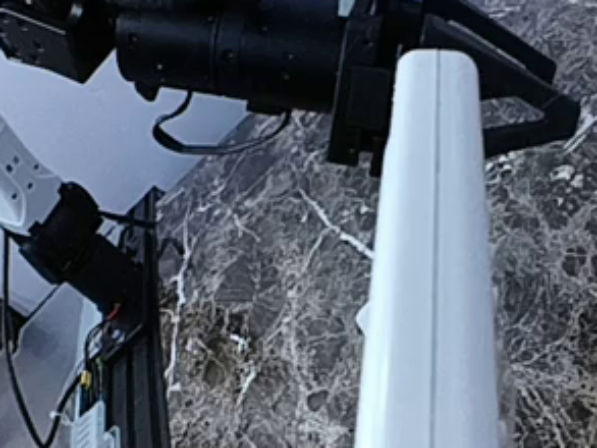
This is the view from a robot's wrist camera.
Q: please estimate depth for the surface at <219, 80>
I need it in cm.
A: 30.3 centimeters
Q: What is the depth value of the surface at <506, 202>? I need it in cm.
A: 40.8 centimeters
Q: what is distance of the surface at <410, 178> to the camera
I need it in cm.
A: 10.3 centimeters
